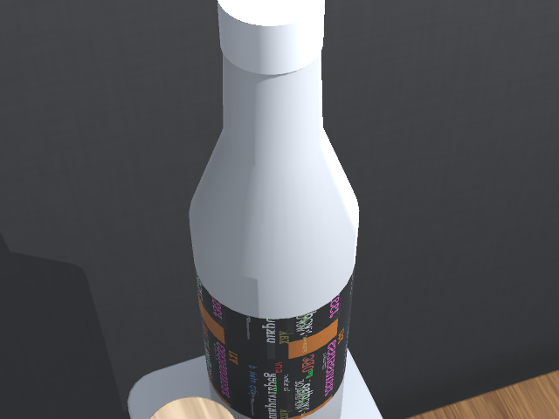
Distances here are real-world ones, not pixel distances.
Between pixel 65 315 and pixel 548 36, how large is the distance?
285mm

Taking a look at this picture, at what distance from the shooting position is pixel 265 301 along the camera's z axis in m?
0.32

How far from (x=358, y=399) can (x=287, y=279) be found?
14.5 cm

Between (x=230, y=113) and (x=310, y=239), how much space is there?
0.170ft

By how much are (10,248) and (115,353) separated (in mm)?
117

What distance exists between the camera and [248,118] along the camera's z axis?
0.899 ft

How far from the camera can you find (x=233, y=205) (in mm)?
298

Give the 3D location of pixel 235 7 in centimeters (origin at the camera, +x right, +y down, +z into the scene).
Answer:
(-1.2, -5.5, 25.2)

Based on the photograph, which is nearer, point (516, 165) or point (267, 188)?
point (267, 188)

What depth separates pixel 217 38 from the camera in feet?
1.27

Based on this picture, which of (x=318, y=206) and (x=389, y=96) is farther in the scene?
(x=389, y=96)

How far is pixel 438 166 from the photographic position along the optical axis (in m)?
0.50

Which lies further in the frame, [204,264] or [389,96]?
[389,96]

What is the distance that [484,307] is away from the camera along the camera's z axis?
63.3cm

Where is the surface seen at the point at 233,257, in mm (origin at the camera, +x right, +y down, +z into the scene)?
(-15, 16, 306)

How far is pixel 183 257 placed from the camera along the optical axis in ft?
1.59

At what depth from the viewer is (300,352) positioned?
34.3cm
